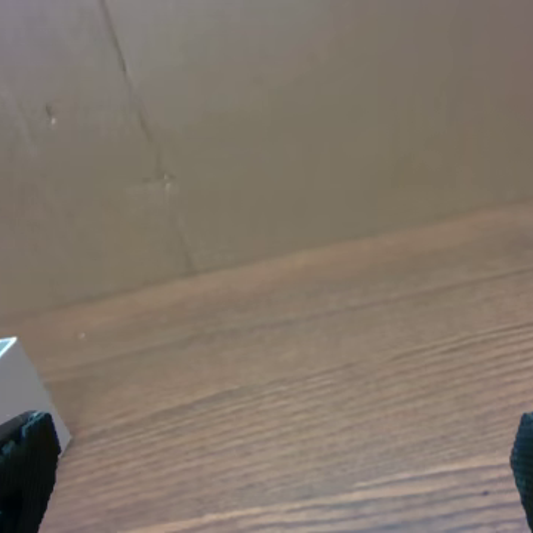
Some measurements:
gripper has to go right for the box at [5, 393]? No
Along the approach direction, how far must the gripper still advance to reach the box, in millimetres? A rough figure will do. 196 millimeters
